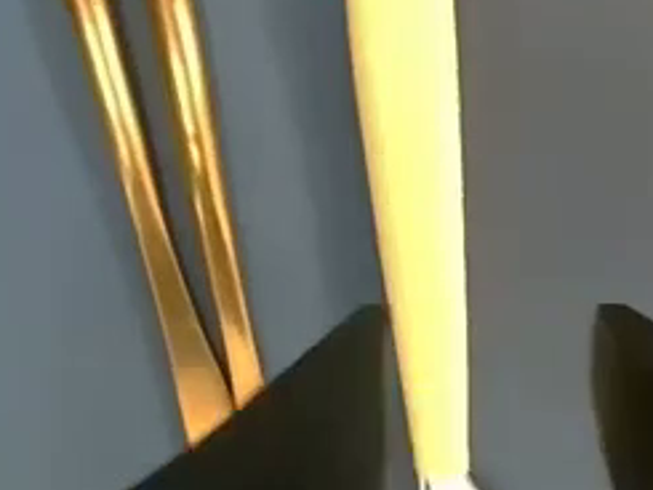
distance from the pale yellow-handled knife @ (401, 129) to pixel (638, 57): 50 millimetres
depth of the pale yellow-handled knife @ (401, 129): 152 millimetres
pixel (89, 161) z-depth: 165 millimetres
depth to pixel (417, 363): 158 millimetres
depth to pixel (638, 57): 160 millimetres
